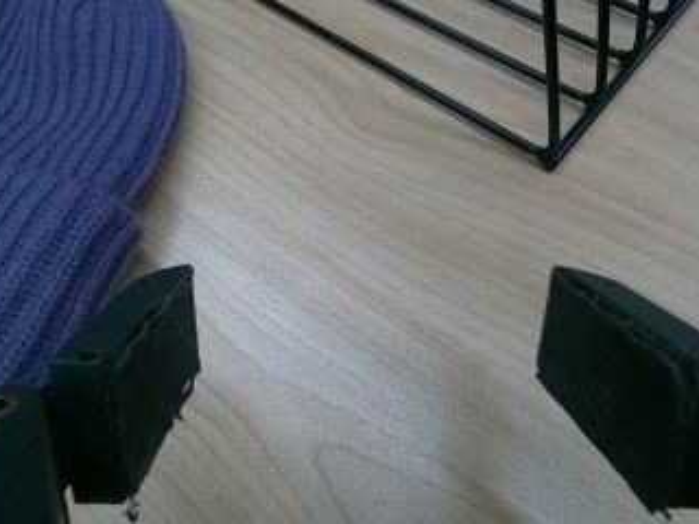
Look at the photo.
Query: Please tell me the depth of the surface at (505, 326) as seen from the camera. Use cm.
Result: Its depth is about 13.6 cm.
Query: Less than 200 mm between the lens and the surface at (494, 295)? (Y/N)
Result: Y
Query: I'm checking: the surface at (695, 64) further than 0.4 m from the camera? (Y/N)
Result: N
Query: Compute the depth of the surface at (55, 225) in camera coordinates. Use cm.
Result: It's about 12.9 cm away.
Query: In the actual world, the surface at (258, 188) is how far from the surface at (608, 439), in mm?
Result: Roughly 118 mm in a straight line.
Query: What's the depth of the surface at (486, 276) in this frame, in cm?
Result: Looks like 14.3 cm.
